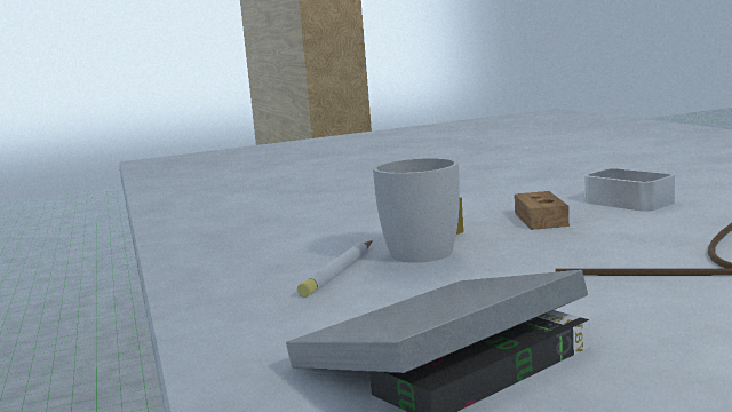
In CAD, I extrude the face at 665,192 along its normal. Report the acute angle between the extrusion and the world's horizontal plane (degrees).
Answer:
0 deg
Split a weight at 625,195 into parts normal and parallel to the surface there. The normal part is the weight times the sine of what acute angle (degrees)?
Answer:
0 deg
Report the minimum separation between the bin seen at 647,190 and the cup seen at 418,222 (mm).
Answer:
175 mm
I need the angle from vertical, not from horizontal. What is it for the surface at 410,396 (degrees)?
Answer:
0 deg
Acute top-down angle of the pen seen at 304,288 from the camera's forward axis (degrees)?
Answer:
23 deg
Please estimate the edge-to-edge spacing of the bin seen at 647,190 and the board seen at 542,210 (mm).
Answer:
42 mm
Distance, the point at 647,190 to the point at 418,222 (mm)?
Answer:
233 mm
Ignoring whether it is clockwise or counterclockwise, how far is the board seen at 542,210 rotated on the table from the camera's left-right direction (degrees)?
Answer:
88 deg
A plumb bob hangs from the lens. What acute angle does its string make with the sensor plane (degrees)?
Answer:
12 deg
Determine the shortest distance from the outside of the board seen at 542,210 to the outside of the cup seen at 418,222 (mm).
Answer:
75 mm
